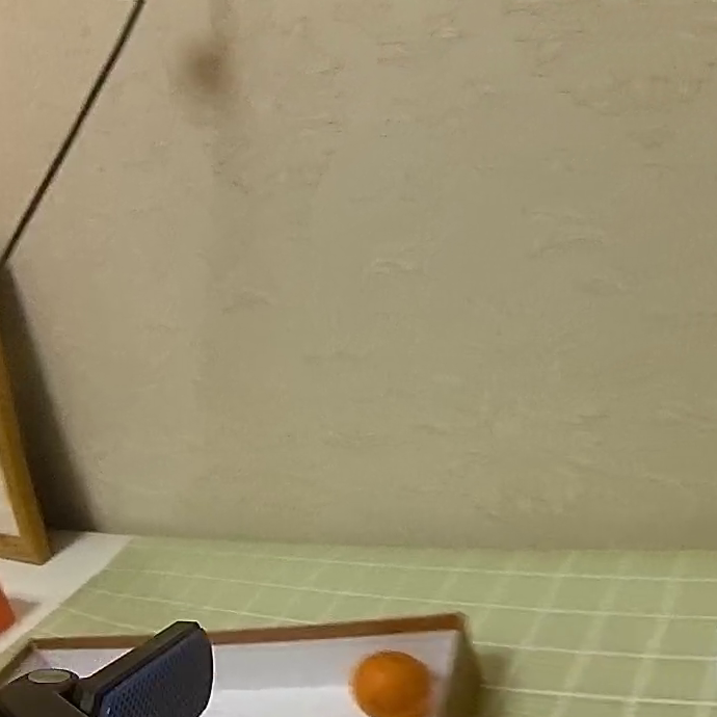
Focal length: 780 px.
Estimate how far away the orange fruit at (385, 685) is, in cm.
41.5
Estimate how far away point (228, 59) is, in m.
0.513
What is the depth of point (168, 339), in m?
0.650
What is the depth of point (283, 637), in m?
0.440
